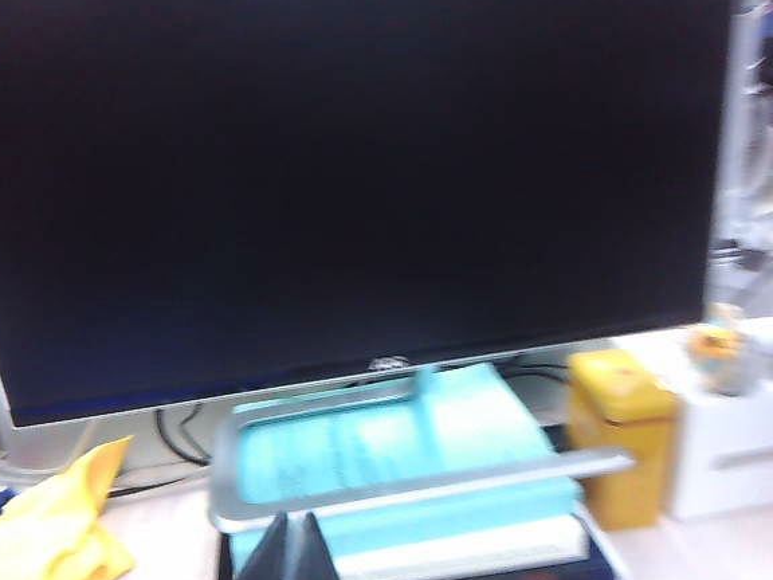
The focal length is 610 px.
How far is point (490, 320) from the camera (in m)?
0.473
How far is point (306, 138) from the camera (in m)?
0.395
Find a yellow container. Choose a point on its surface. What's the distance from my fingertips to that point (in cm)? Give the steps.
Where the fingertips would meet: at (294, 520), depth ≈ 9.6 cm
Yellow container: at (622, 406), depth ≈ 48.9 cm
Ahead = object depth − fingertip depth = 48.9 − 9.6 = 39.3 cm
Right of the fingertips ≈ 22.5 cm
Down from the fingertips ≈ 6.1 cm
Distance = √(ahead² + right² + down²) = √(39.3² + 22.5² + 6.1²) = 45.7 cm
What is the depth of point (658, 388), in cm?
49.7
